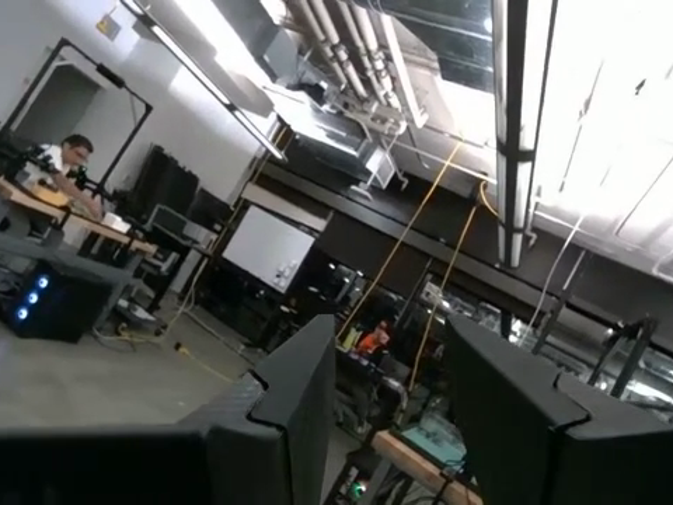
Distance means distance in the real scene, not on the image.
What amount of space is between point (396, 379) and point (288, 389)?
13.929 feet

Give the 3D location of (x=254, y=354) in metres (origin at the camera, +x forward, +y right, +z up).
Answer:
(5.476, -0.985, -1.221)

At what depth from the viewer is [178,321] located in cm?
512.5

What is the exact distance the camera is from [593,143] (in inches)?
130.82

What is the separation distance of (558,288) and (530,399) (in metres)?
5.57

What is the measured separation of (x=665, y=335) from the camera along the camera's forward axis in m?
4.70

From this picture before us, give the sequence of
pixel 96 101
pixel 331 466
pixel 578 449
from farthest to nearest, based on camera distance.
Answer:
pixel 96 101 → pixel 331 466 → pixel 578 449

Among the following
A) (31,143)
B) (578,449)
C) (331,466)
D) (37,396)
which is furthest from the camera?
(331,466)

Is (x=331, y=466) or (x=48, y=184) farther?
(x=331, y=466)

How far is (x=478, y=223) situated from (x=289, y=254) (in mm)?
2346

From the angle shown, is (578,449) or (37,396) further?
(37,396)

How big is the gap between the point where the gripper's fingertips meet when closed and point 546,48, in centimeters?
187.1

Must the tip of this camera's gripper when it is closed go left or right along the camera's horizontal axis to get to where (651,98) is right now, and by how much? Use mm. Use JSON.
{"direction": "right", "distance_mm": 1888}

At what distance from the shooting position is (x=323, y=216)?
581.6 cm

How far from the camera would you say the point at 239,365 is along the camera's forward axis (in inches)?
189.41

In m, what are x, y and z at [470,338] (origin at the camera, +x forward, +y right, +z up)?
(0.090, 0.027, -0.017)

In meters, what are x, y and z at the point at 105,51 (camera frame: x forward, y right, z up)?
(4.493, -2.262, 1.974)

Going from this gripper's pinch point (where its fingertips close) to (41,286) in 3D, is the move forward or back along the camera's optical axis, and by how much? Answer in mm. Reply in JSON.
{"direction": "forward", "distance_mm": 2814}

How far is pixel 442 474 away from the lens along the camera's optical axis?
192.1 centimetres

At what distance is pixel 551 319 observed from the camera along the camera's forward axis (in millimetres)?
4967

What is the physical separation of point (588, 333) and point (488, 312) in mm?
1073

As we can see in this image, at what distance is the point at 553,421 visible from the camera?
60 mm

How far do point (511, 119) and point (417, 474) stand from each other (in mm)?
1655

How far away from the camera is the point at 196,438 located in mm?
35

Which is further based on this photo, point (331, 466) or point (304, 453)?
point (331, 466)

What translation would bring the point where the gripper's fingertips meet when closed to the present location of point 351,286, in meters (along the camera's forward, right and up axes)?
(5.239, 0.161, -0.383)

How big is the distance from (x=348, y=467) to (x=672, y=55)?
9.428 ft
